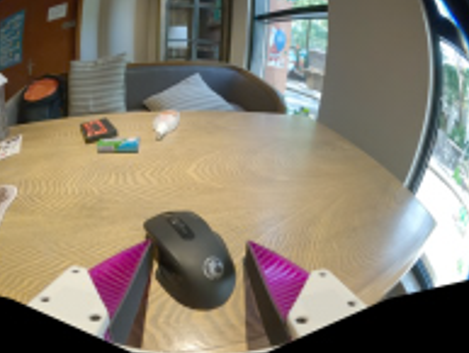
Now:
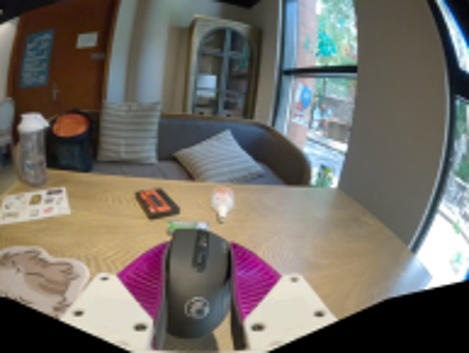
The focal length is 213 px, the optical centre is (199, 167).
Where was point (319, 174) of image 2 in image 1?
[296, 112]
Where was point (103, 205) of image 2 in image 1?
[48, 140]
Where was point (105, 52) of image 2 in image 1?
[76, 20]
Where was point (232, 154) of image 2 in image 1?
[200, 95]
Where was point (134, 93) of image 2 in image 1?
[106, 53]
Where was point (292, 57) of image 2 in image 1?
[264, 3]
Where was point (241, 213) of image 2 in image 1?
[185, 131]
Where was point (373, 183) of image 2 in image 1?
[353, 118]
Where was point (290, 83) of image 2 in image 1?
[263, 28]
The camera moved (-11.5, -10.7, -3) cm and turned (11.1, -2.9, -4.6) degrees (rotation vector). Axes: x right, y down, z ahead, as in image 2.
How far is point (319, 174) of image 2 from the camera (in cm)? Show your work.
Same point in image 1: (296, 112)
Lens distortion: too large to triangulate
Depth ≈ 165.8 cm
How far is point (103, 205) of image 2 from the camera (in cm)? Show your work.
Same point in image 1: (48, 140)
Lens distortion: too large to triangulate
Depth ≈ 49.8 cm
